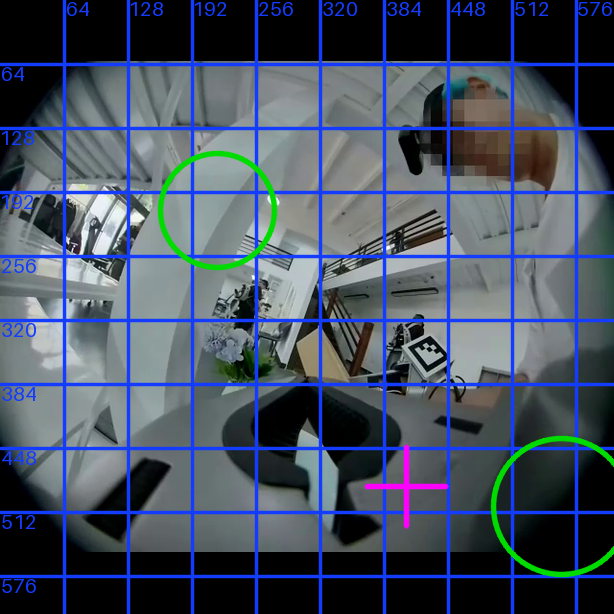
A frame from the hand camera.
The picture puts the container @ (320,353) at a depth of 0.6 ft.
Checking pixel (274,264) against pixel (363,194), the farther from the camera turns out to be pixel (274,264).
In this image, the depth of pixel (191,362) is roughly 1.3 ft.
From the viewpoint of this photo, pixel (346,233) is 19.3 ft away.
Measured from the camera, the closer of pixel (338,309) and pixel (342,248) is pixel (338,309).
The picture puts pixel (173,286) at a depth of 0.8 ft.
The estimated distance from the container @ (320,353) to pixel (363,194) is 18.8 ft.
